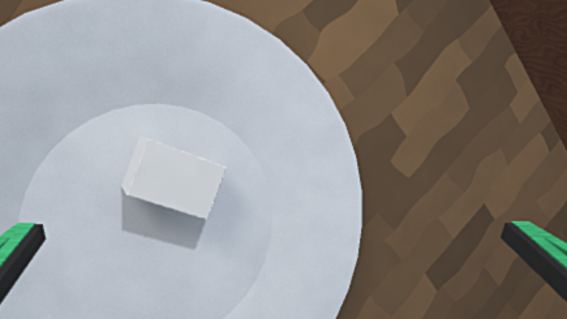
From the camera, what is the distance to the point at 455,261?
0.949 feet

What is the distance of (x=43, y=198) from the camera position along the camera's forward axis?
168mm

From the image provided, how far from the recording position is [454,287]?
0.956ft

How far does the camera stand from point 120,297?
7.36 inches

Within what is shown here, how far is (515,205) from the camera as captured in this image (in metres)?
0.310

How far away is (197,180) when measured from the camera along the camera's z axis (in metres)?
0.173

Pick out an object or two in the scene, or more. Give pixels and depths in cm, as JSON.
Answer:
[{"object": "plate", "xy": [107, 250], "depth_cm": 18.2}, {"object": "block", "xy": [172, 179], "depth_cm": 16.8}]

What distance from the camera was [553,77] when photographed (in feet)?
2.066

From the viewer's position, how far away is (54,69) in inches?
6.21
